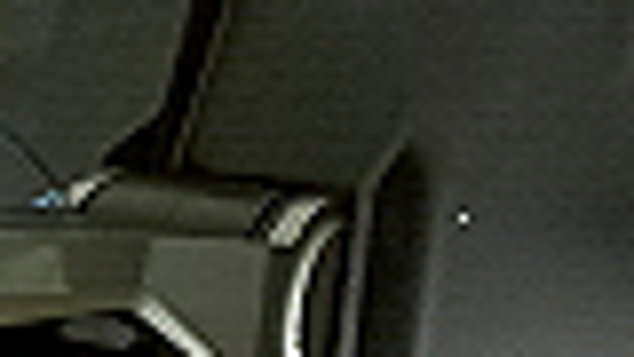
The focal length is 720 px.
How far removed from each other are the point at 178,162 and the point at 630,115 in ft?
1.11

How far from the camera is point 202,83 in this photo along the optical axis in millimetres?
579

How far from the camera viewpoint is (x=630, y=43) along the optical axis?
410 millimetres

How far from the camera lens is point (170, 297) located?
1.117 ft

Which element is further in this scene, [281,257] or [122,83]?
[122,83]

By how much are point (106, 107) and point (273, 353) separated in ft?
0.92

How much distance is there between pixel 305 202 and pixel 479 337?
129 mm

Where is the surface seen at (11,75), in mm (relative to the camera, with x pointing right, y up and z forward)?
(-254, 89, 642)

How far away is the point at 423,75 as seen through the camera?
1.502ft

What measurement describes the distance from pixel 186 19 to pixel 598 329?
0.38m

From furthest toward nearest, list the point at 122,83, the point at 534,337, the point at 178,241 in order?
the point at 122,83, the point at 534,337, the point at 178,241

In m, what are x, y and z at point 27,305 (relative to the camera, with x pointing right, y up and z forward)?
(-0.105, -0.046, 0.286)

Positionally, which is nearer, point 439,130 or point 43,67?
point 439,130

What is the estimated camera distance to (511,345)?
0.41 metres

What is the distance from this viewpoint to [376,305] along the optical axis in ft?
1.44

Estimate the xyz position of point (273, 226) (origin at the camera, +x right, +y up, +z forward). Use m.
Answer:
(-0.023, -0.026, 0.403)

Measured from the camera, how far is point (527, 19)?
1.437ft

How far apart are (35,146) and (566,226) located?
418mm

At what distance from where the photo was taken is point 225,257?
361 millimetres

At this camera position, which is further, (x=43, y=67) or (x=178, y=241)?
(x=43, y=67)

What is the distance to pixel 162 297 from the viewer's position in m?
0.34

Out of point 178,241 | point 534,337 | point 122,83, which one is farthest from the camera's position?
point 122,83

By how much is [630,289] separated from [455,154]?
0.13 metres
